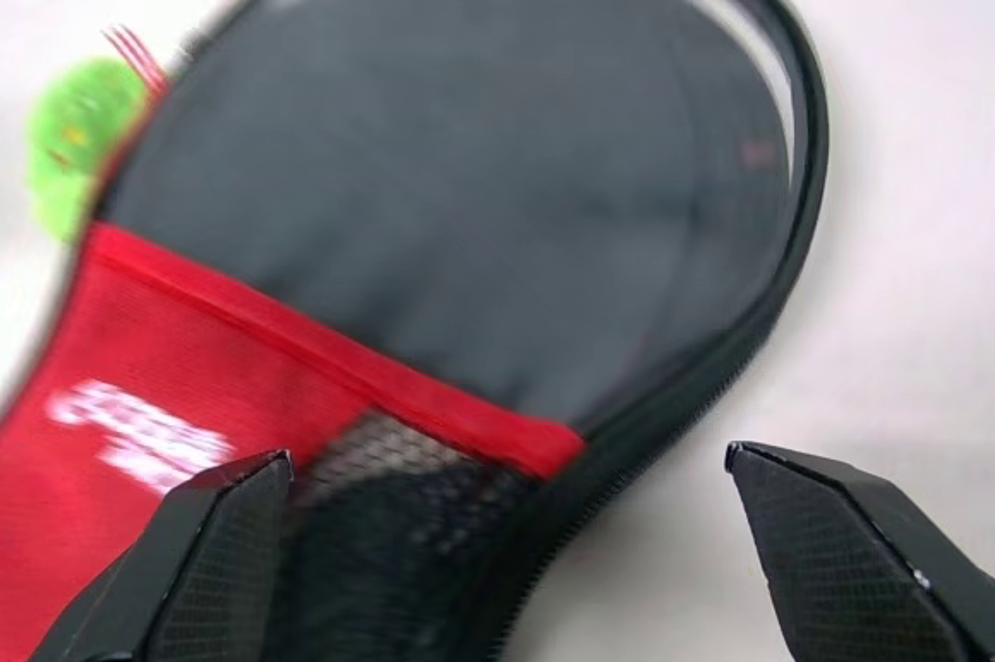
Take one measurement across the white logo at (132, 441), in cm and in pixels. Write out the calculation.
Real size: about 1.6 cm
Edges: (120, 470), (150, 404)
Size in the image = sqrt((150 - 120)^2 + (470 - 404)^2) = 72 px
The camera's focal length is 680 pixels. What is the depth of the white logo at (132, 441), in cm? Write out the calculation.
Depth = focal length * real size / size in the image = 680 * 1.6 / 72 = 15.1 cm
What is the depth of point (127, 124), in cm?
21.1
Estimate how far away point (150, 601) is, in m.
0.063
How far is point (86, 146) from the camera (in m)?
0.211
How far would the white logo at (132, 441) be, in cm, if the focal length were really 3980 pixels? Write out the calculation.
Depth = focal length * real size / size in the image = 3980 * 1.6 / 72 = 88.4 cm
